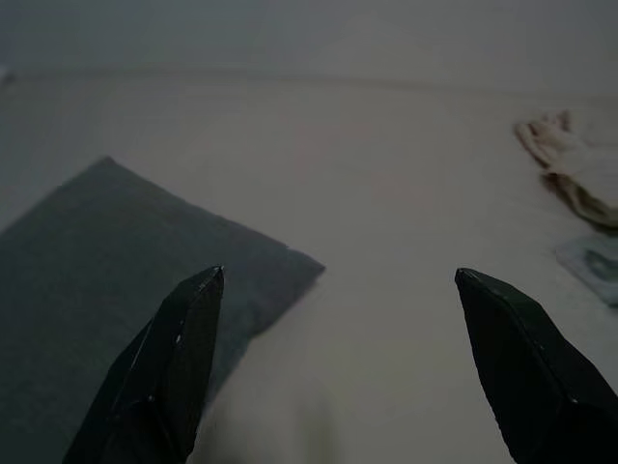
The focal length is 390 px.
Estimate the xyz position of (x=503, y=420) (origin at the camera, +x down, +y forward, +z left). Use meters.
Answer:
(0.042, 0.084, -0.042)

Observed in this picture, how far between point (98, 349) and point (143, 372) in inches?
9.33

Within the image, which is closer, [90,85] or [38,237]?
[38,237]

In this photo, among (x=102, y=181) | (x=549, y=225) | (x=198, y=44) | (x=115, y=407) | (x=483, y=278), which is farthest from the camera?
(x=198, y=44)

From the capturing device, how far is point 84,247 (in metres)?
0.335

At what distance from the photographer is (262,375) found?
0.346m

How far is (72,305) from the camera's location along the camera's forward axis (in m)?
0.292

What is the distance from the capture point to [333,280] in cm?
43.1

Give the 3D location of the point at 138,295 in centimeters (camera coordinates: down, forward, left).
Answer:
(5.4, 30.1, 13.2)

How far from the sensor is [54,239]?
0.343 m

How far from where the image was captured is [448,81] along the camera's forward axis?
0.846 meters

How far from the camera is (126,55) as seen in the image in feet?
2.740

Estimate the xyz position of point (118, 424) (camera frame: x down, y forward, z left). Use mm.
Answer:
(31, 61, 30)

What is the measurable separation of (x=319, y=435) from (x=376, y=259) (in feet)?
0.684

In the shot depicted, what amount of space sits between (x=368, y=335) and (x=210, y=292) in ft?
1.017

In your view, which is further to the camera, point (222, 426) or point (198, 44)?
point (198, 44)

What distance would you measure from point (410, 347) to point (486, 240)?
207 millimetres

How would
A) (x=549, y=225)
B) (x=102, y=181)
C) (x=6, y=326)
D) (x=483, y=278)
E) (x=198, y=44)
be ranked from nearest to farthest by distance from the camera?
(x=483, y=278)
(x=6, y=326)
(x=102, y=181)
(x=549, y=225)
(x=198, y=44)

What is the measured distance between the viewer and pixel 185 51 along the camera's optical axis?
82.8 cm

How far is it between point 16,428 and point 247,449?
0.154 metres

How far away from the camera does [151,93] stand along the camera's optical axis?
2.608 ft

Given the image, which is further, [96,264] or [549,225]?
[549,225]
